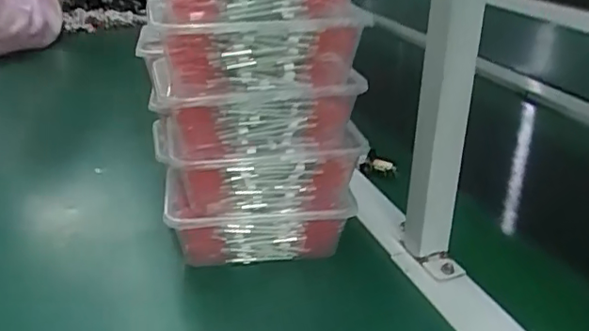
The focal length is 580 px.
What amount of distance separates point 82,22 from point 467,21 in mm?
1017

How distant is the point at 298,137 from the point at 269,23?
0.10 m

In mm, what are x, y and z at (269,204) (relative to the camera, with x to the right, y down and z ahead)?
(-21, 34, 501)

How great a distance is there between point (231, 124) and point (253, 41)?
0.07 meters

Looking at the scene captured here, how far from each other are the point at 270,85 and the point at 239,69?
0.094 feet

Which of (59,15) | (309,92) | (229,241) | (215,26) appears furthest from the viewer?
(59,15)

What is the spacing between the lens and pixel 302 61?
1.462 feet

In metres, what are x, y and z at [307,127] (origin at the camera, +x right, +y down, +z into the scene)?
(0.010, -0.031, 0.478)

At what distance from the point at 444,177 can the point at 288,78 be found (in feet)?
0.53

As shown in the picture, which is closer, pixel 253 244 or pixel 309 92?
pixel 309 92

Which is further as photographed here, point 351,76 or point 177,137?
point 177,137

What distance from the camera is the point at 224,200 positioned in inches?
19.56

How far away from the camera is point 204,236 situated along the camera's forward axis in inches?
19.56

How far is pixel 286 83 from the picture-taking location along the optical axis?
0.45 meters

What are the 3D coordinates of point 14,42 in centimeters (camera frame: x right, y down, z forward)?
(-47.0, -20.6, 97.6)

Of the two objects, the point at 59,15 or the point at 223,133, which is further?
the point at 59,15

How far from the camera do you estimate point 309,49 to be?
1.450 feet

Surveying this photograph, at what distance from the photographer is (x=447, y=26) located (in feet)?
1.47

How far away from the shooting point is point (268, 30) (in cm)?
41.9

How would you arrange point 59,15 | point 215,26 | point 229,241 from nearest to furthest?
point 215,26, point 229,241, point 59,15

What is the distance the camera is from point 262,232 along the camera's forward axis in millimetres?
498

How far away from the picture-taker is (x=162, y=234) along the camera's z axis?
0.55 metres

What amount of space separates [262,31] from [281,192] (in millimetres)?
142
